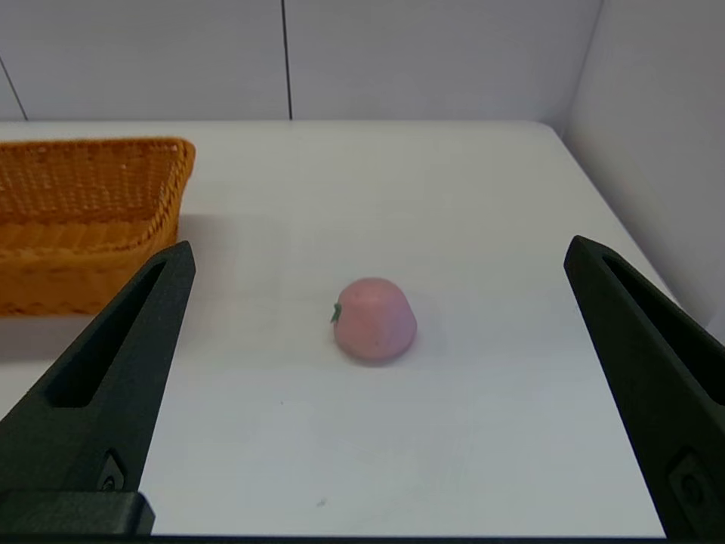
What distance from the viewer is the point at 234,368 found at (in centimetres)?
32.6

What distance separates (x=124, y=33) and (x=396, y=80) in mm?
357

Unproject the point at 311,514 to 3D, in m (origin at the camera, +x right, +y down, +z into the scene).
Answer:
(-0.027, 0.127, 0.253)

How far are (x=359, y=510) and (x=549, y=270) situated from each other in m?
0.257

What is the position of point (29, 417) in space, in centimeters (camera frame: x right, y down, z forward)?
(-5.0, 2.2, 6.9)

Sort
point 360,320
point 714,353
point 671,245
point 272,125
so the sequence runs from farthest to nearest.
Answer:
point 272,125 → point 671,245 → point 360,320 → point 714,353

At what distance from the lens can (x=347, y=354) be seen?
340 millimetres

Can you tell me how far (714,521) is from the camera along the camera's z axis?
0.075 m

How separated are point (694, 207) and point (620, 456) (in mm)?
267

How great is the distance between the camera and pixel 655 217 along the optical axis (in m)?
0.496

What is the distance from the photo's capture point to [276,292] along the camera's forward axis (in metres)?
0.385

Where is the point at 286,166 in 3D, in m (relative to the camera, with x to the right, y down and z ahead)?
(-0.088, -0.121, 0.556)

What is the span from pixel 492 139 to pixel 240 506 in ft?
1.703

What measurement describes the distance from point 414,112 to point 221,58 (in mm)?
268

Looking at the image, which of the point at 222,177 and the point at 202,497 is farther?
the point at 222,177

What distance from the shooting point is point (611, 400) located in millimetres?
315

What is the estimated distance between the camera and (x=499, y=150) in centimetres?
59.3

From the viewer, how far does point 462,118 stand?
27.23 inches

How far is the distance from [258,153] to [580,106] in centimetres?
43.1

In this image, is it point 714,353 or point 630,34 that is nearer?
point 714,353

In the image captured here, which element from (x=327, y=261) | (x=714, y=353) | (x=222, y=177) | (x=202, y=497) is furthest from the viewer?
(x=222, y=177)

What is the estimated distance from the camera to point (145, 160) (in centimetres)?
43.7

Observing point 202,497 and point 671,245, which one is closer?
point 202,497
